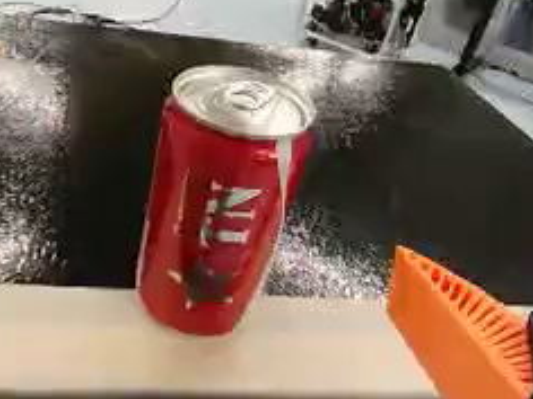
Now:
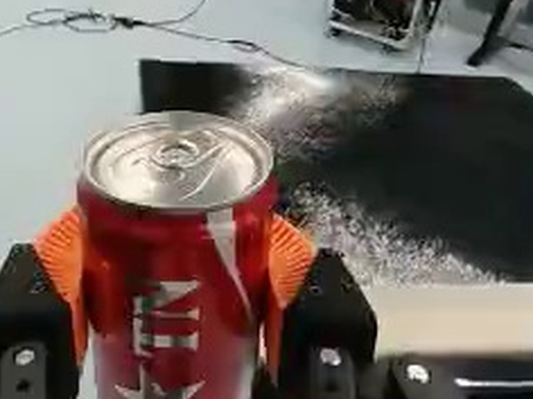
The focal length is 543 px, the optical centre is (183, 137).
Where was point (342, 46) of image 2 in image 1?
[316, 56]
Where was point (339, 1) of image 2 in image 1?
[317, 10]
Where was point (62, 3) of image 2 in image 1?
out of view
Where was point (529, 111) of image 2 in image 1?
[461, 102]
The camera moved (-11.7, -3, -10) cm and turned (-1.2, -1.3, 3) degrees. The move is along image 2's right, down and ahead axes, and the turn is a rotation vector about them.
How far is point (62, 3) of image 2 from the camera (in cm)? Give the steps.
Same point in image 1: out of view, so can't triangulate
Estimated depth ≈ 310.8 cm
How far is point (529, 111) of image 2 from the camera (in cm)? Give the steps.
Same point in image 1: (461, 102)
Lens distortion: small
With the camera's turn undone = (461, 102) rotated by (1.2, 1.3, -3) degrees = (475, 75)
Parallax in x = 475 - 529 = -54 px
Pixels from centre = 475 - 183 = 292 px
Depth = (focal length × move right - pixels from centre × move ahead) / parallax = (543 × (-11.7) - 292 × (-10)) / (-54) = (-6353.1 - (-2920)) / (-54) = -3433.1 / (-54) = 63.6 cm
